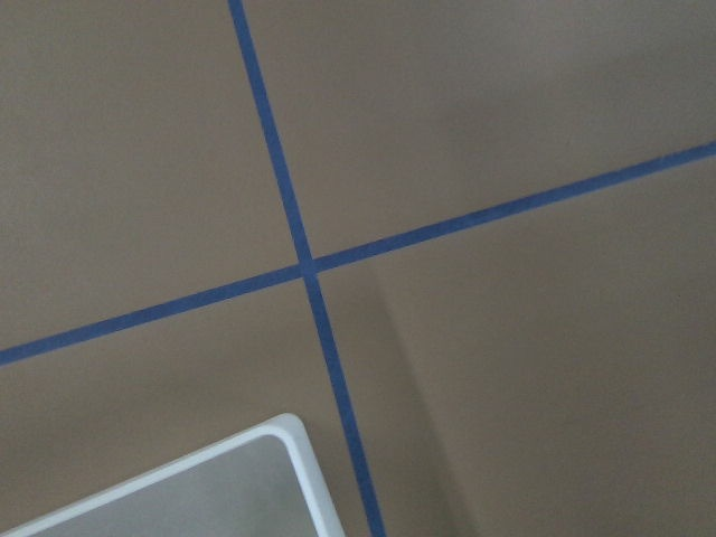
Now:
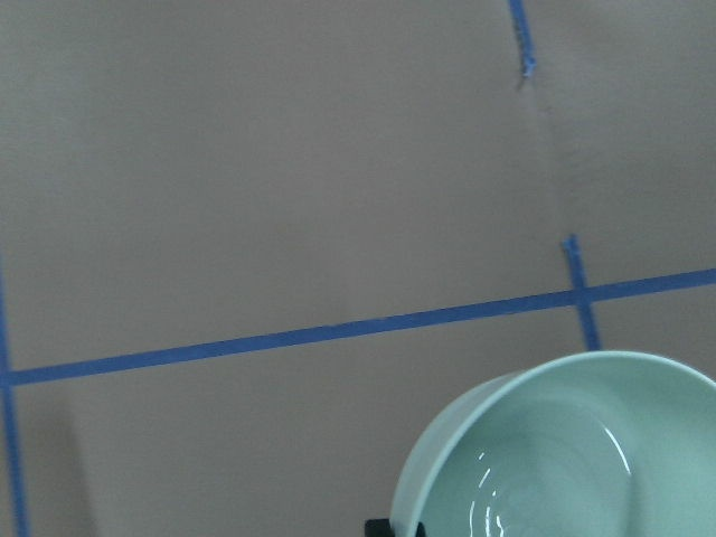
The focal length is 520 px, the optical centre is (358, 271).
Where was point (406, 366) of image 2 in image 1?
out of view
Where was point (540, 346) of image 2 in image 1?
out of view
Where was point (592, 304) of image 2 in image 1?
out of view
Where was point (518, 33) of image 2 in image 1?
out of view
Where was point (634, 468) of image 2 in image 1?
out of view
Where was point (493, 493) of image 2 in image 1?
out of view
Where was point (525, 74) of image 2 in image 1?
out of view
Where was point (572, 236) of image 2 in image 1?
out of view
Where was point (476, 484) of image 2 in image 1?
out of view
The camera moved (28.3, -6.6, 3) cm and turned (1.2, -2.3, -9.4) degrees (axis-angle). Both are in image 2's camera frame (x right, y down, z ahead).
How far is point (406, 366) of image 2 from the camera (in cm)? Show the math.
Match in image 1: out of view, so can't triangulate
Estimated depth ≈ 33.3 cm
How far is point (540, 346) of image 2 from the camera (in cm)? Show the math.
Match in image 1: out of view, so can't triangulate
Estimated depth ≈ 33.4 cm
